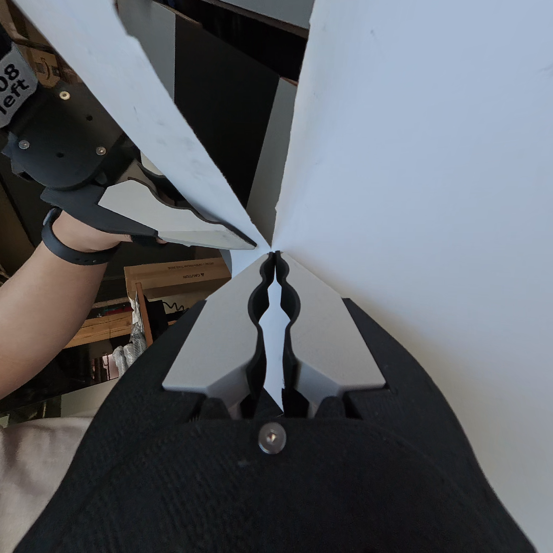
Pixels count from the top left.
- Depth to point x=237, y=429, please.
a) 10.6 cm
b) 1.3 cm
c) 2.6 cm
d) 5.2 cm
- d
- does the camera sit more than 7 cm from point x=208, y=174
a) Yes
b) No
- a
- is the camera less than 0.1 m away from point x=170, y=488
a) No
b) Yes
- b
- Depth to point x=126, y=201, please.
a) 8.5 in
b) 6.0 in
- b
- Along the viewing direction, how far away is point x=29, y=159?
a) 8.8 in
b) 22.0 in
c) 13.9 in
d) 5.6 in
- d
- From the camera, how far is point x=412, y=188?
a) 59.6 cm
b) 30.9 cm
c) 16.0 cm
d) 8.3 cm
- d
